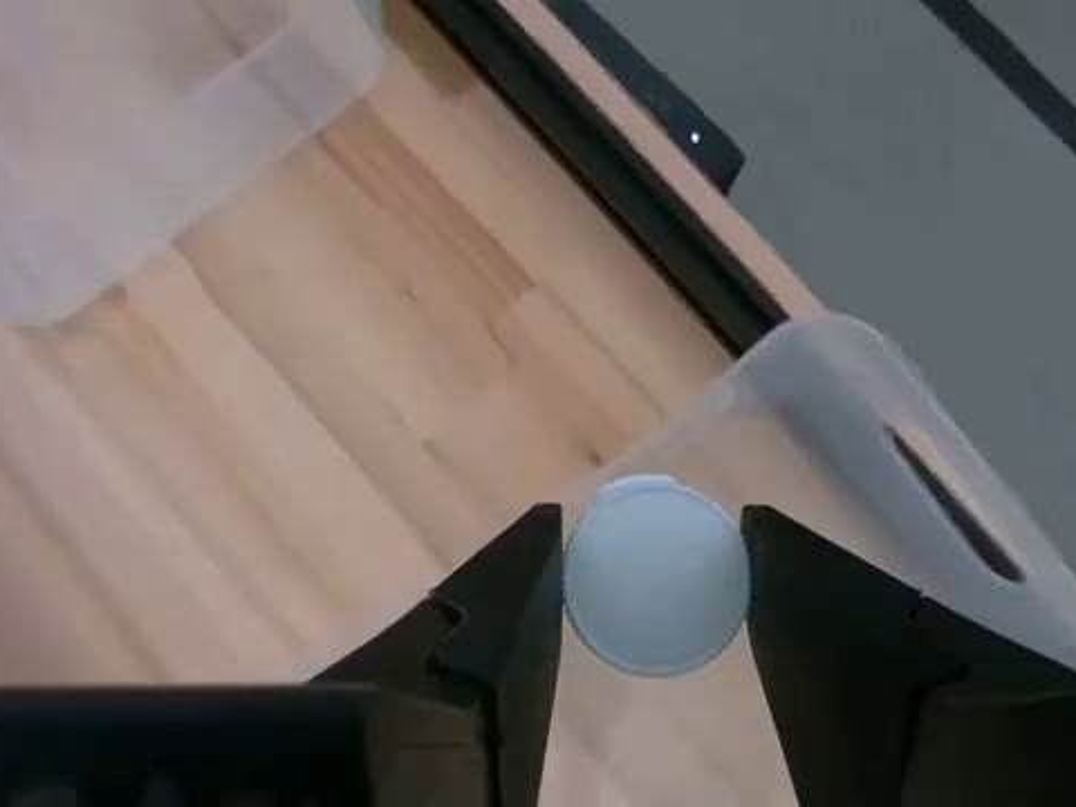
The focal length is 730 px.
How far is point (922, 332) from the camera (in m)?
1.144
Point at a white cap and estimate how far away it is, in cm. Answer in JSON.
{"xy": [651, 577], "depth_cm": 10.1}
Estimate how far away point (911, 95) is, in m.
1.224
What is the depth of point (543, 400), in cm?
26.5
